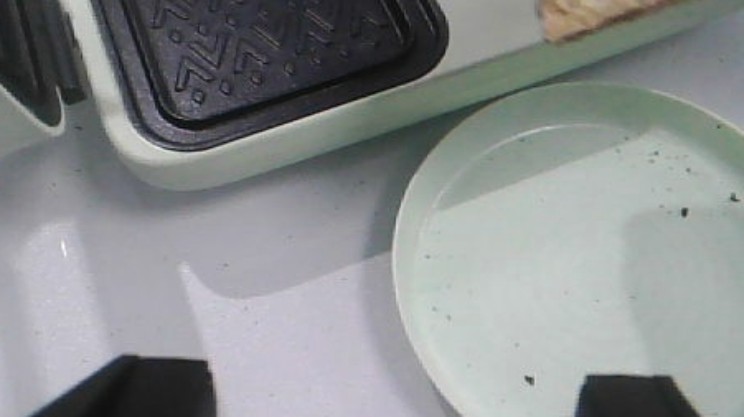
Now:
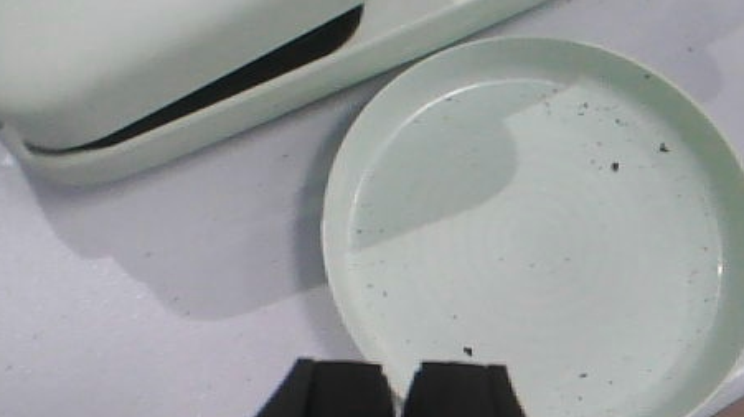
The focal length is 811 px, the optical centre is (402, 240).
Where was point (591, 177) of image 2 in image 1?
[660, 220]
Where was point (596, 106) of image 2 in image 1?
[666, 154]
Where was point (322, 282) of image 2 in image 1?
[389, 303]
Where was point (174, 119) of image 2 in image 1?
[264, 128]
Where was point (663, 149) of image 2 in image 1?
[734, 198]
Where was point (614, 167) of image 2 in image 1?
[683, 212]
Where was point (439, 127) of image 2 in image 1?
[510, 165]
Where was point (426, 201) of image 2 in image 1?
[494, 233]
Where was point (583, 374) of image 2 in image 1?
hidden
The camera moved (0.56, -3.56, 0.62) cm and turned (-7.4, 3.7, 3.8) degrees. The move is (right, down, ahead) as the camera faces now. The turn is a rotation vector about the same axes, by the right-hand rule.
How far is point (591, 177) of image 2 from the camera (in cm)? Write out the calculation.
Same point in image 1: (660, 220)
Lens distortion: small
With the camera's turn undone = (660, 220) rotated by (7.4, -3.7, -3.8) degrees = (601, 100)
Shift in y = 100 - 177 = -77 px
Pixels from centre = 100 - 240 = -140 px
Depth = (focal length * move down - pixels from centre * move ahead) / shift = (811 * (-3.56) - (-140) * 0.62) / (-77) = (-2887.16 - (-86.8)) / (-77) = -2800.36 / (-77) = 36.4 cm
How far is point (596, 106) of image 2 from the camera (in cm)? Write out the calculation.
Same point in image 1: (666, 154)
Lens distortion: small
With the camera's turn undone = (666, 154) rotated by (7.4, -3.7, -3.8) degrees = (605, 33)
Shift in y = 33 - 106 = -73 px
Pixels from centre = 33 - 240 = -207 px
Depth = (focal length * move down - pixels from centre * move ahead) / shift = (811 * (-3.56) - (-207) * 0.62) / (-73) = (-2887.16 - (-128.34)) / (-73) = -2758.82 / (-73) = 37.8 cm
